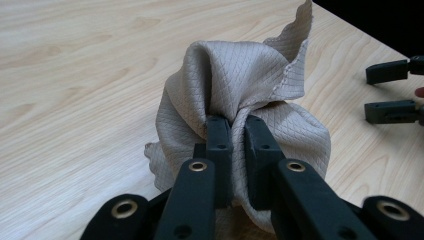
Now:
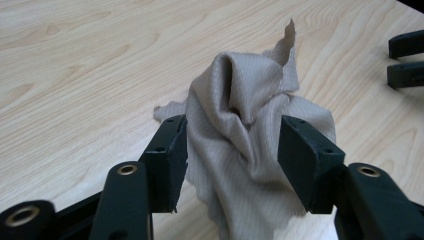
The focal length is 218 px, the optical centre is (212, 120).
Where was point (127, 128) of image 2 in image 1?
[126, 150]
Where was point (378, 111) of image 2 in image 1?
[355, 138]
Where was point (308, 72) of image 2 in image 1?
[294, 100]
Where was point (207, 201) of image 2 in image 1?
hidden
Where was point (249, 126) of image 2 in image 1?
moved
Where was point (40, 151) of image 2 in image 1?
[40, 171]
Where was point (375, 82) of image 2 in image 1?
[353, 111]
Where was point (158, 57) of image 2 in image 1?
[156, 81]
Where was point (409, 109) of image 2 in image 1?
[382, 137]
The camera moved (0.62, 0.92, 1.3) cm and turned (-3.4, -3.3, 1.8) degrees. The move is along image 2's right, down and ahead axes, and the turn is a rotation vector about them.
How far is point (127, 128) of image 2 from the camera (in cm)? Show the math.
Same point in image 1: (126, 150)
Lens distortion: small
Without the rotation = (126, 150) rotated by (3.4, 3.3, -1.8) degrees = (141, 139)
Parallax in x = 141 - 127 = 14 px
Pixels from centre = 141 - 212 = -71 px
Depth = (focal length · move right - pixels from centre · move ahead) / parallax = (218 · 0.62 - (-71) · 1.3) / 14 = (135.16 - (-92.3)) / 14 = 227.46 / 14 = 16.2 cm
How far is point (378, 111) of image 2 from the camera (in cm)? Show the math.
Same point in image 1: (355, 138)
Lens distortion: small
Without the rotation = (355, 138) rotated by (3.4, 3.3, -1.8) degrees = (374, 121)
Parallax in y = 121 - 111 = 10 px
Pixels from centre = 121 - 120 = 1 px
Depth = (focal length · move down - pixels from centre · move ahead) / parallax = (218 · 0.92 - 1 · 1.3) / 10 = (200.56 - 1.3) / 10 = 199.26 / 10 = 19.9 cm
